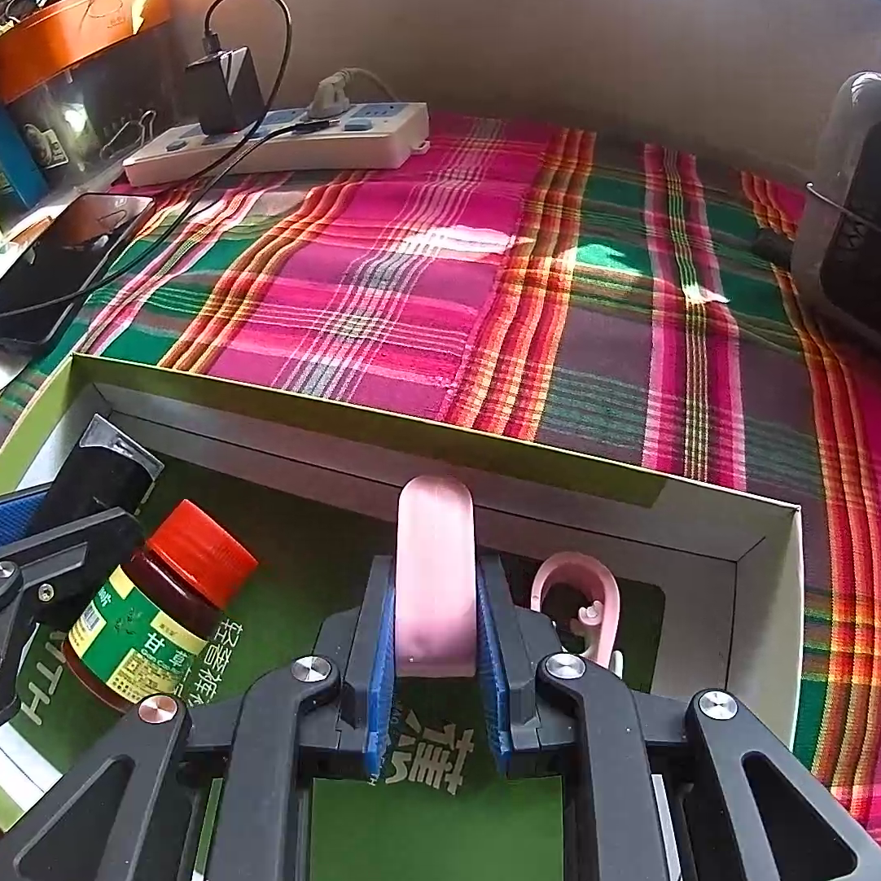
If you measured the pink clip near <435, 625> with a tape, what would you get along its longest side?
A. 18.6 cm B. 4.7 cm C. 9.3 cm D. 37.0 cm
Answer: B
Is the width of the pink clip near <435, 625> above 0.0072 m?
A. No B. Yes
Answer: B
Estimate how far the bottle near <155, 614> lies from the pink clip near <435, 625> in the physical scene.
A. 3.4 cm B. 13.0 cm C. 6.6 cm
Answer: C
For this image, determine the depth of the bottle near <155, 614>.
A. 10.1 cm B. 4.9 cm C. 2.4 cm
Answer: A
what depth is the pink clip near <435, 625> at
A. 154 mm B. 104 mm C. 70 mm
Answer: B
